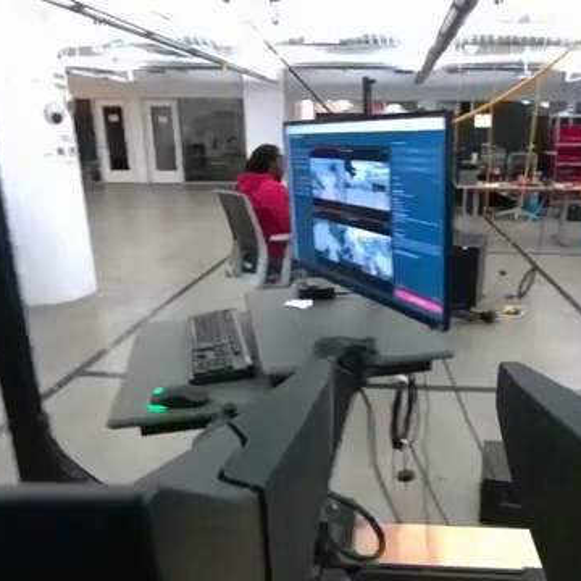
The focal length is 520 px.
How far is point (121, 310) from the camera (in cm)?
417.6
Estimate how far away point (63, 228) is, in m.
4.108
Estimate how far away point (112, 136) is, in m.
5.532
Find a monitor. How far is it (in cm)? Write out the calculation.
Position in the image: (368, 162)
Endpoints: (366, 116), (375, 300)
Size in the image = √((375 − 366)² + (300 − 116)²) = 184 px
Actual size ≈ 41.7 cm
Depth = focal length × actual size ÷ size in the image = 520 × 41.7 ÷ 184 = 117.8 cm
